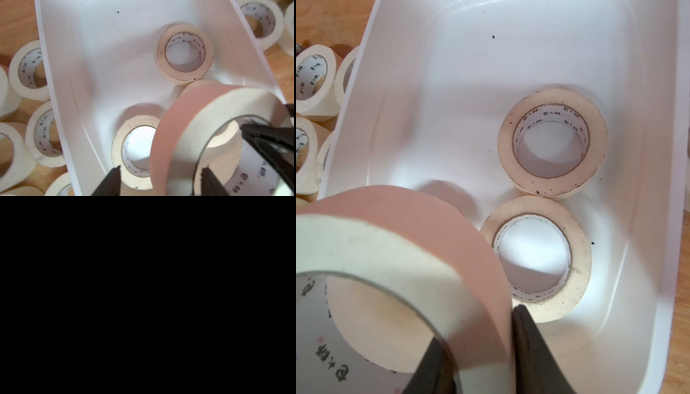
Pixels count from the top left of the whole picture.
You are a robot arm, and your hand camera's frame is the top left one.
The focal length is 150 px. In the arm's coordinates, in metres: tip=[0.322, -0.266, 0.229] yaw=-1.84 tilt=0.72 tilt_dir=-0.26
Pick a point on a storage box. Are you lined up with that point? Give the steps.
Storage box: at (104, 30)
Going straight down, the gripper lands at: (159, 144)
Gap right in the image ≈ -0.125 m
Gap up in the image ≈ 0.236 m
Image right, in the arm's axes = (cos(yaw), sin(yaw)) = (cos(-1.84), sin(-1.84)) = (-0.266, -0.964)
Image up, in the arm's axes = (-sin(yaw), cos(yaw)) = (0.964, -0.266)
Move = gap right · image right + gap up · image up = -0.125 · (-0.266, -0.964) + 0.236 · (0.964, -0.266) = (0.261, 0.058) m
Target = tip + move = (0.322, -0.266) + (0.261, 0.058) = (0.583, -0.208) m
Length of the move = √(0.261² + 0.058²) = 0.267 m
Lined up (within 0.02 m)? 0.267 ≥ 0.02, so no
